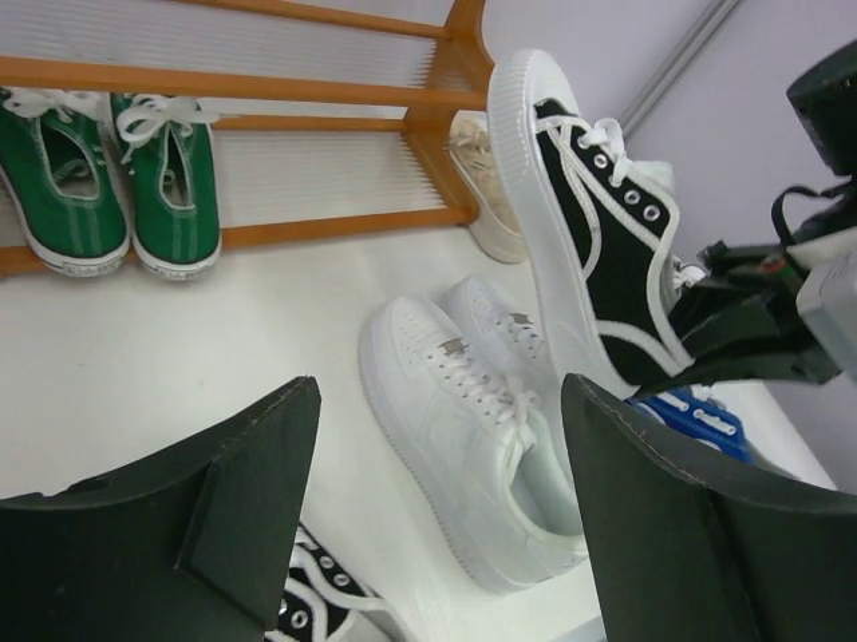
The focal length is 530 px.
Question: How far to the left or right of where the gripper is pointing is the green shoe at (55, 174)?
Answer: Left 28.7 centimetres

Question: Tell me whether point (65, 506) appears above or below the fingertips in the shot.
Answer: Below

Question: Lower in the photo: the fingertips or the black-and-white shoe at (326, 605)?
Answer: The black-and-white shoe at (326, 605)

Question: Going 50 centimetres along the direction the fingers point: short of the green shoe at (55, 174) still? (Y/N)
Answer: N

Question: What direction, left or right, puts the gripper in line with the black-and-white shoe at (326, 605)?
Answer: Left

